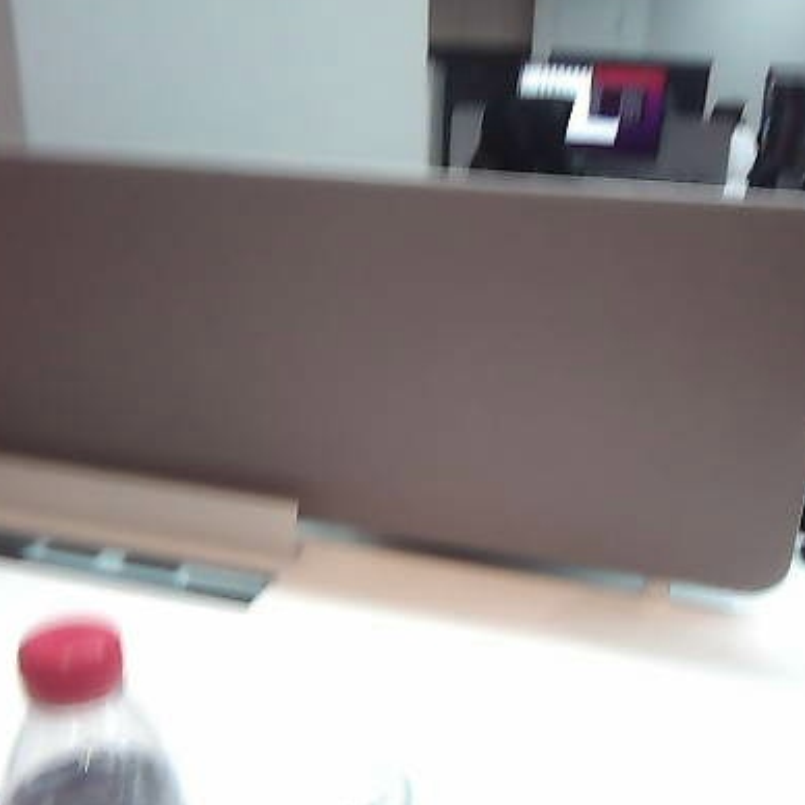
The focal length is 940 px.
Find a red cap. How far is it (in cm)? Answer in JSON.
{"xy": [71, 658], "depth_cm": 30.3}
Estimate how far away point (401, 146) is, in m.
2.339
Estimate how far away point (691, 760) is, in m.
0.620
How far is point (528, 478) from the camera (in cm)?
79.6
